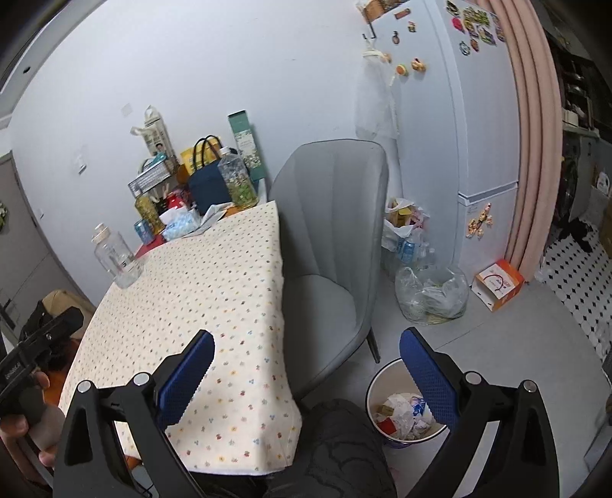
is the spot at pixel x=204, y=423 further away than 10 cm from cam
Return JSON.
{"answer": true}
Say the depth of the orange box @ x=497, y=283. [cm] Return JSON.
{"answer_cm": 91.7}
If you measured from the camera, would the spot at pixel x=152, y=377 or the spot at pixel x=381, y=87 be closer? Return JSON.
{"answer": "spot at pixel x=152, y=377"}
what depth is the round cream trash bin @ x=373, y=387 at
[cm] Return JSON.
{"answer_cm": 52.6}
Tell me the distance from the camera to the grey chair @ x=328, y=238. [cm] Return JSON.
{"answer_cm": 75.6}
